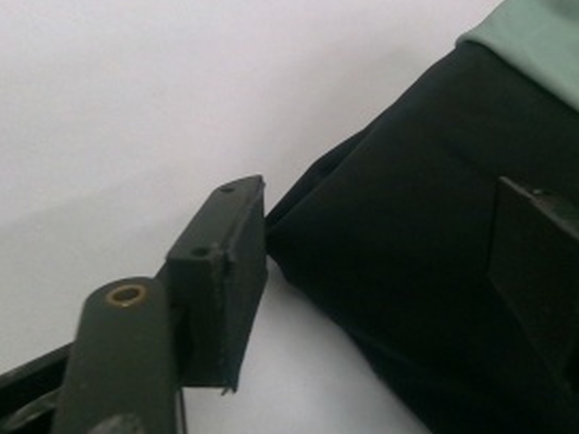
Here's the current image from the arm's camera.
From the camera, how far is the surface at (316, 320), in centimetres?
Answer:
14.7 centimetres or so.
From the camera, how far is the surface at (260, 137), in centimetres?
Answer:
Close to 17.5 centimetres.
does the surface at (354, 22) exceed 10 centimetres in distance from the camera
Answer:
Yep
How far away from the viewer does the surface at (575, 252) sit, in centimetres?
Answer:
I'd estimate 7.1 centimetres.
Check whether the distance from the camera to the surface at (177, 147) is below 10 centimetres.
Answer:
Nope
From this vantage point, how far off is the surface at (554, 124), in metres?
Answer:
The surface at (554, 124) sits about 0.161 metres away.
